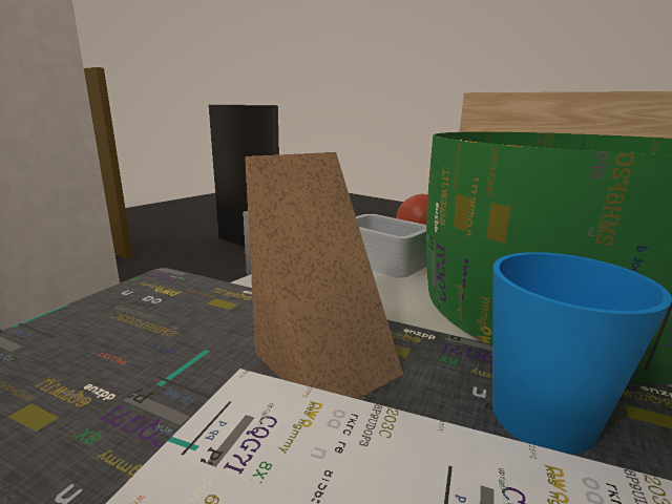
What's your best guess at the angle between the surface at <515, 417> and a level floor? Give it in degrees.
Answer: 82°
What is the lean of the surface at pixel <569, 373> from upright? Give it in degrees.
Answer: 8°
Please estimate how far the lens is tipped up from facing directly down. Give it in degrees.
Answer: 71°
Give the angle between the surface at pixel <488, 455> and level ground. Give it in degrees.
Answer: 0°
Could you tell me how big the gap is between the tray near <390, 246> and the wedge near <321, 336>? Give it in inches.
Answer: 4.9 inches
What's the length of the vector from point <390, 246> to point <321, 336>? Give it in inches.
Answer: 7.9 inches
